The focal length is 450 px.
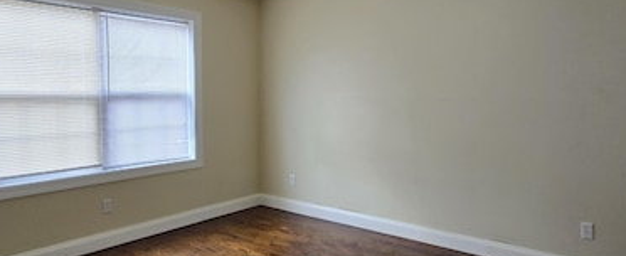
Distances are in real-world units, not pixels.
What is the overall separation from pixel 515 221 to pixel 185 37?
332 centimetres

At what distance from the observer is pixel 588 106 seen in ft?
9.82

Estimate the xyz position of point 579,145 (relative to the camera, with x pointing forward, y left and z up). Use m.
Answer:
(3.05, -1.84, -0.12)

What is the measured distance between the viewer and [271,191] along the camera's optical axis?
5101 mm

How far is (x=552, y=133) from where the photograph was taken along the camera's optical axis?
316cm

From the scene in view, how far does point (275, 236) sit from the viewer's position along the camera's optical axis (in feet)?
13.3

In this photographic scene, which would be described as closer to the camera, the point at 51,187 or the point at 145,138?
the point at 51,187

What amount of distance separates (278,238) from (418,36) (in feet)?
6.99

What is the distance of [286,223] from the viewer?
446cm

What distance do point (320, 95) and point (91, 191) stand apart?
2.22 metres

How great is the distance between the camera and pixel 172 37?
4.24 m

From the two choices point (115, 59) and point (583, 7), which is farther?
point (115, 59)

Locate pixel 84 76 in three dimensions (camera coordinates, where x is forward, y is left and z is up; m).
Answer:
(3.64, 1.83, 0.41)

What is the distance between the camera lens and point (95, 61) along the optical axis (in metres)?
3.69

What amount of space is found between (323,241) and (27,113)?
2498 millimetres

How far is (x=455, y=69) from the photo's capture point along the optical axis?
11.8 feet

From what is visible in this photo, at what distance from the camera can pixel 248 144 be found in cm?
503

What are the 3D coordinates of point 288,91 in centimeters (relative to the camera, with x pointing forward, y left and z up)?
(483, 26, 39)

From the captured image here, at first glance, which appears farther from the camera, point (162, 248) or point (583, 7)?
point (162, 248)

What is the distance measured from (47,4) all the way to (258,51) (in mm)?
2152

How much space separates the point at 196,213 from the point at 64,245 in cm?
121

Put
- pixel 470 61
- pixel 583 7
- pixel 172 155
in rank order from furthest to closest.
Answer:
pixel 172 155
pixel 470 61
pixel 583 7

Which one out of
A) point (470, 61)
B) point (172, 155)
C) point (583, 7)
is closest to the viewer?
point (583, 7)
